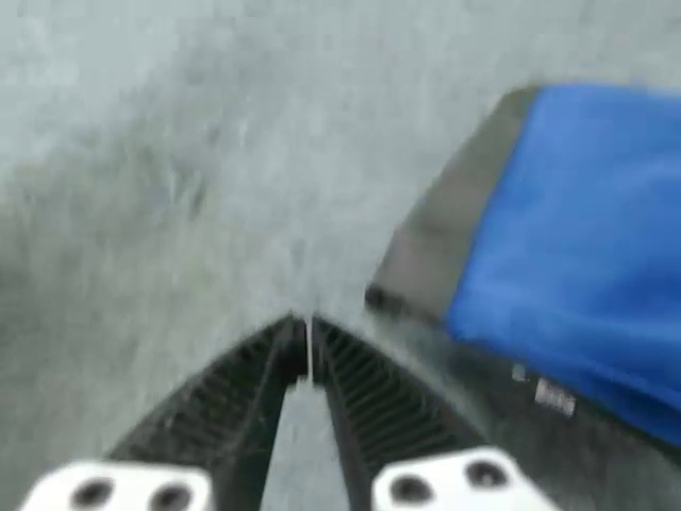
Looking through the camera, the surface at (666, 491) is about 7.5in away.
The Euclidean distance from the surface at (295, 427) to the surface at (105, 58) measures 8.7in.
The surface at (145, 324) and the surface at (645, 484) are 8.4in apart.
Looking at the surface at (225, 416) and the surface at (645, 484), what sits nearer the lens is the surface at (225, 416).
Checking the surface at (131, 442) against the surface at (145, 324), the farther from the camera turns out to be the surface at (145, 324).
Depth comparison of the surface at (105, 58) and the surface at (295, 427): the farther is the surface at (105, 58).
